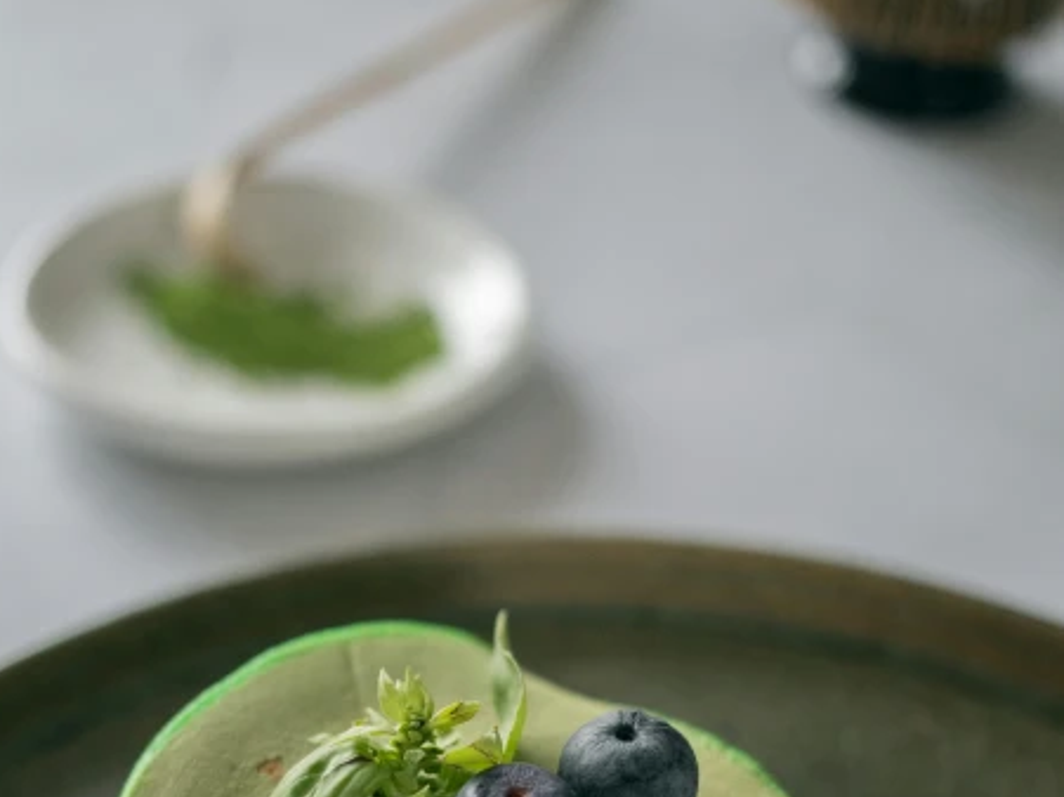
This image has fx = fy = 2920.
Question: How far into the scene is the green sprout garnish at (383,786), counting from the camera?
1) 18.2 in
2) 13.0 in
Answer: 2)

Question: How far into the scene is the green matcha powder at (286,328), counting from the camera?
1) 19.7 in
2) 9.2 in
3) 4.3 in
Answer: 1)

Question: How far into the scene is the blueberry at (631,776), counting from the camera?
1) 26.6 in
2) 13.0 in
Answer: 2)

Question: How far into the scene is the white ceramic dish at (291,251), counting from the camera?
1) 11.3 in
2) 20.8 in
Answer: 2)

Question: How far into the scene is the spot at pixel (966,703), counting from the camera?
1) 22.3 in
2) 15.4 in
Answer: 2)

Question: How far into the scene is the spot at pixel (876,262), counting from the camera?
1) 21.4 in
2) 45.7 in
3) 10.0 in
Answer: 1)

